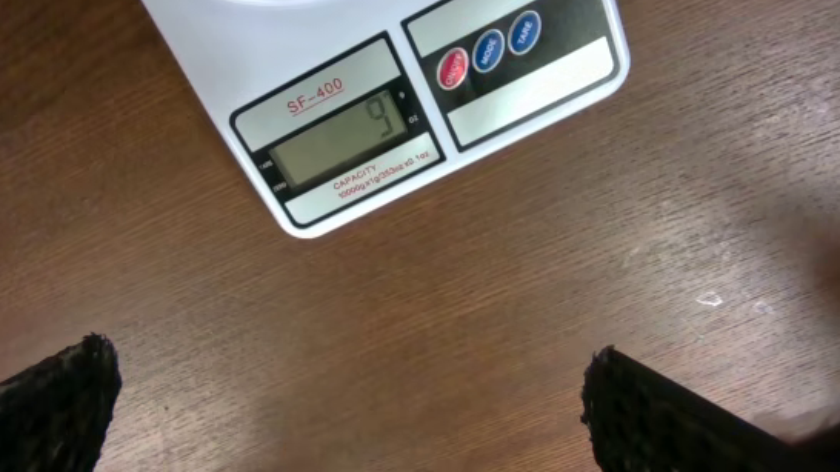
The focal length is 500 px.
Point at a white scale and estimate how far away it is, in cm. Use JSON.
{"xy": [385, 54], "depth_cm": 18.4}
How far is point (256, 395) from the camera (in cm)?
25.1
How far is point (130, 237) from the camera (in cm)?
22.8
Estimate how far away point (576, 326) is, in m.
0.239
